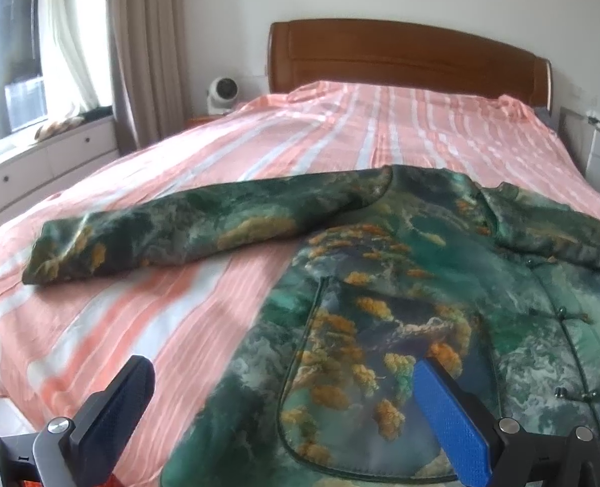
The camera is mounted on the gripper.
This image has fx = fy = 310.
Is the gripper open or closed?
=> The gripper is open.
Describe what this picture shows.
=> A dark green patterned jacket with orange-gold designs lies spread out on a bed with a pink and white striped cover and a wooden headboard, with two gripper fingers visible at the bottom.
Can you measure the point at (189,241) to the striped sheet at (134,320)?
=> Approximately 10.7 cm.
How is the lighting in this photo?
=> The room is lit by daylight coming from a window on the left.
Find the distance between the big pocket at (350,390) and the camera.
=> Looks like 16.1 cm.
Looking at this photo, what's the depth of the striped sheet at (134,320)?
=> 23.3 cm from the camera.
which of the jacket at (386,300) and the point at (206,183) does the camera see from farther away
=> Looks like the point at (206,183).
